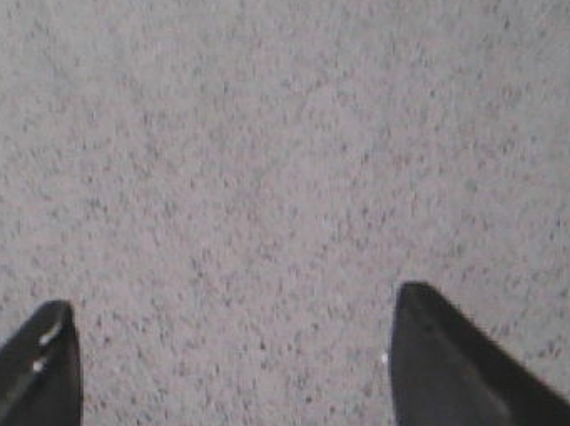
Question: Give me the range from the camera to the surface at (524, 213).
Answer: 15.1 in

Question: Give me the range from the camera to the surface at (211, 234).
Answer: 15.9 in

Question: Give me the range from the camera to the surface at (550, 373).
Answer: 13.4 in

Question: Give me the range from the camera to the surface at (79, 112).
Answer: 18.5 in

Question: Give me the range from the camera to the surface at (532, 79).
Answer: 16.9 in

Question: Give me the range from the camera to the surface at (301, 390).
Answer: 13.8 in

